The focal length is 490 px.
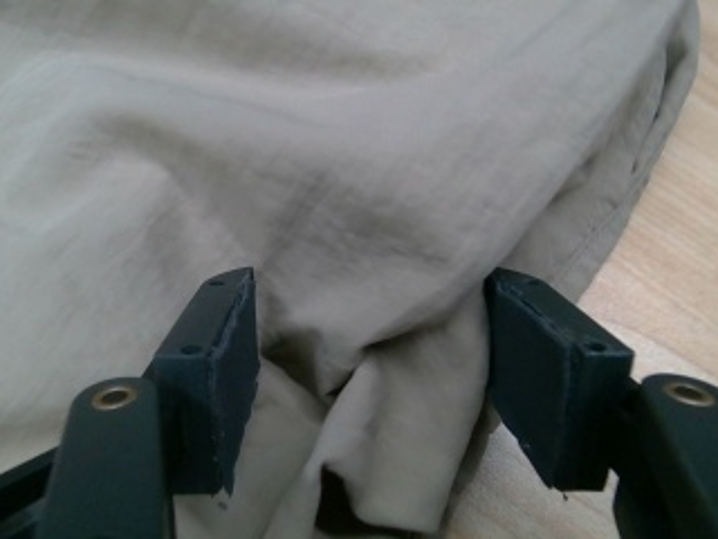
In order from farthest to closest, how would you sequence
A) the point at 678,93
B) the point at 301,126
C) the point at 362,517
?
the point at 678,93 → the point at 301,126 → the point at 362,517

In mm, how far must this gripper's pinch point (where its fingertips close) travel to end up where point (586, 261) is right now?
51

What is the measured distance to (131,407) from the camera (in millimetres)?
59

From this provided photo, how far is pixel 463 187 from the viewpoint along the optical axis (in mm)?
98

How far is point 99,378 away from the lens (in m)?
0.091

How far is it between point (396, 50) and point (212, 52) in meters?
0.049

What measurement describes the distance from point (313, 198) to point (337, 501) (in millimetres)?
58

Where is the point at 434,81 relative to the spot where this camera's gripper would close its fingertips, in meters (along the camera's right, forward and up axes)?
(0.017, 0.006, 0.052)

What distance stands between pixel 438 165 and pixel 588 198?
4.4 cm

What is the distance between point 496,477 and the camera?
0.333 ft

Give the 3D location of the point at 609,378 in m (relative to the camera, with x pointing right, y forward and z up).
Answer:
(0.034, 0.069, -0.015)

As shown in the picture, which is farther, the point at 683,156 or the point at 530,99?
the point at 683,156

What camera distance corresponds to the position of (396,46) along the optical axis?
0.419ft

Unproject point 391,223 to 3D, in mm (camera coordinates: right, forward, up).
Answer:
(6, 97, 9)

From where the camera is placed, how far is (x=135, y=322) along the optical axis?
0.313 ft

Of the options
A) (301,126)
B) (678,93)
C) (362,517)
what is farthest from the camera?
(678,93)

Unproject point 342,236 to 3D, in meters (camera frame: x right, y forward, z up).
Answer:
(-0.004, 0.099, 0.007)

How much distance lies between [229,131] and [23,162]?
5.1cm

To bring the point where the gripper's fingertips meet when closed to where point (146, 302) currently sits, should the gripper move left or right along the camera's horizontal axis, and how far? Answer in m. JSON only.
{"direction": "left", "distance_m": 0.045}

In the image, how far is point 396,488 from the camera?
0.086 metres

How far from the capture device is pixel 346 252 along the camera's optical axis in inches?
3.89

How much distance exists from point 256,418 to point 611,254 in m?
0.091

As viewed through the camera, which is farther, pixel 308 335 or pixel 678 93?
pixel 678 93

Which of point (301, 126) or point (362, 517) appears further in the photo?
point (301, 126)

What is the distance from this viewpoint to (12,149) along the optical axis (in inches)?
4.43

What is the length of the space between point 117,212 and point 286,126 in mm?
41

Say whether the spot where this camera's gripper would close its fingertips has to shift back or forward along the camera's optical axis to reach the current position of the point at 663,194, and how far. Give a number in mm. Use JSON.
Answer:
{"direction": "forward", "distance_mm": 28}
